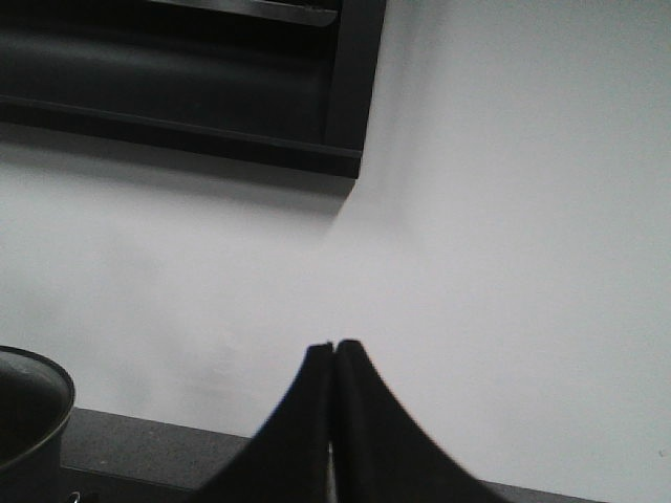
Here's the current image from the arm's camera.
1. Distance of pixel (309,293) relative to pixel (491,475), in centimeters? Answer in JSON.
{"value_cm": 29.4}
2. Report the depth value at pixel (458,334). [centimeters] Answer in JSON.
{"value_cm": 56.0}
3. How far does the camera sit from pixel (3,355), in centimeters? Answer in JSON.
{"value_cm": 34.5}
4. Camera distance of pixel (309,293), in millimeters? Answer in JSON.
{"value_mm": 558}
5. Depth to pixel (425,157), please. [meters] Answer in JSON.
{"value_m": 0.523}
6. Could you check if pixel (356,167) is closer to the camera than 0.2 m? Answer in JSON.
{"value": false}
